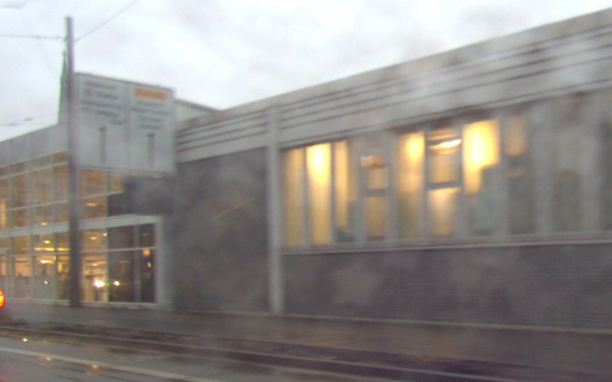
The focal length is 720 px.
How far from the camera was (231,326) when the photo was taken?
1840cm

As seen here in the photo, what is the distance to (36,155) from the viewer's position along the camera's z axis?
3189 cm

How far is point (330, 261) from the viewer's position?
18.3 m

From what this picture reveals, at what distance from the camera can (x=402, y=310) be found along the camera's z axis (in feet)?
53.7

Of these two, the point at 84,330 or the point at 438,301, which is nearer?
the point at 438,301

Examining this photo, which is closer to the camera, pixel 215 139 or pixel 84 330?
pixel 84 330

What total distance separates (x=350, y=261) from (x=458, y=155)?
13.3ft

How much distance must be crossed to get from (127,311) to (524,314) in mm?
15999

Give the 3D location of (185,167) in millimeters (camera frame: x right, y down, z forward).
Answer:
(-3688, -662, 23547)

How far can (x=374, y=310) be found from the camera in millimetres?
17063

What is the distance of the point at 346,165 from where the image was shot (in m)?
18.3

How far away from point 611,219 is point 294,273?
9.04 m

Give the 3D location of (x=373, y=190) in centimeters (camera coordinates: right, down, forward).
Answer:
(167, -2, 1741)

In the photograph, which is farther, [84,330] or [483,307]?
[84,330]

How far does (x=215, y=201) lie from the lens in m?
22.3

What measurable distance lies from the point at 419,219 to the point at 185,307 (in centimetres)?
970

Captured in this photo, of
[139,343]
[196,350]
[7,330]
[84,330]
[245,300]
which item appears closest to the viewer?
[7,330]

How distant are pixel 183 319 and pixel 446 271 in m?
8.88

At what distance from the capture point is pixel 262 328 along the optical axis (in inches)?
676

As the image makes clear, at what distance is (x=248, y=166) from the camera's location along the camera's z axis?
2113cm

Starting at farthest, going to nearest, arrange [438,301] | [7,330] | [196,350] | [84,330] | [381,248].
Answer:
[84,330]
[381,248]
[438,301]
[196,350]
[7,330]

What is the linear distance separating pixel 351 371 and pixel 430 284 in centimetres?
620

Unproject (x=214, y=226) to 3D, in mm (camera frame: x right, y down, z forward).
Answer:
(-2656, 1053, 22227)
